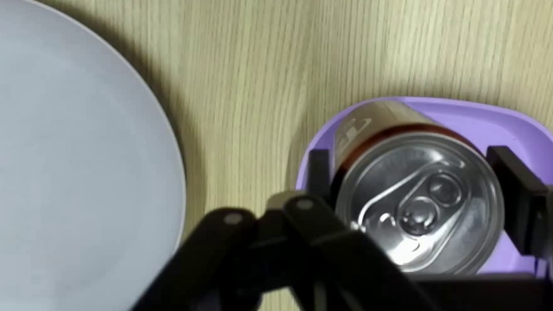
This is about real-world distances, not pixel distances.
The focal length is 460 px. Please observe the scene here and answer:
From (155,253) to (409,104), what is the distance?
216 millimetres

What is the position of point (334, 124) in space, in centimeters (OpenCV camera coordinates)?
(4.0, -2.2, 31.4)

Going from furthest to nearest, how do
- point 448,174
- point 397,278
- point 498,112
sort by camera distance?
point 498,112 → point 448,174 → point 397,278

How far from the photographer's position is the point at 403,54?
11.98 inches

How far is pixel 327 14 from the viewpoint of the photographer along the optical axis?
304mm

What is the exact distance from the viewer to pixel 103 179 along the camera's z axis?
349 millimetres

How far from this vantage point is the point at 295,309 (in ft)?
1.205

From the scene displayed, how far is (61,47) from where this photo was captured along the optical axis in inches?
12.81

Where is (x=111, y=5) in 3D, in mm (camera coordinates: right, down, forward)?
(-110, -102, 318)

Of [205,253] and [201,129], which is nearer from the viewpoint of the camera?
[205,253]

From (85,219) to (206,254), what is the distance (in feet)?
0.926

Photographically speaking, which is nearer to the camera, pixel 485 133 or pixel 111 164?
pixel 485 133

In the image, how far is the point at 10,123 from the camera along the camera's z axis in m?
0.344

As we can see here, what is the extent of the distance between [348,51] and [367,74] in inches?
0.82

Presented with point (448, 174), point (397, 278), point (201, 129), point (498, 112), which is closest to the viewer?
point (397, 278)

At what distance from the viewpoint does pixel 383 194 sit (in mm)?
146

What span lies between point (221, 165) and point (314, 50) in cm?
10.7

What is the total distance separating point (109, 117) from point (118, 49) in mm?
48

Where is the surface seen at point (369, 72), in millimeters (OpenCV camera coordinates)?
(64, -58, 310)

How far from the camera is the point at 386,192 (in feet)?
0.480

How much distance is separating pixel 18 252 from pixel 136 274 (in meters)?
0.089

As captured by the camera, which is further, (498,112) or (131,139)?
(131,139)

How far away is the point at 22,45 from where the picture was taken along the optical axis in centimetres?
32.8
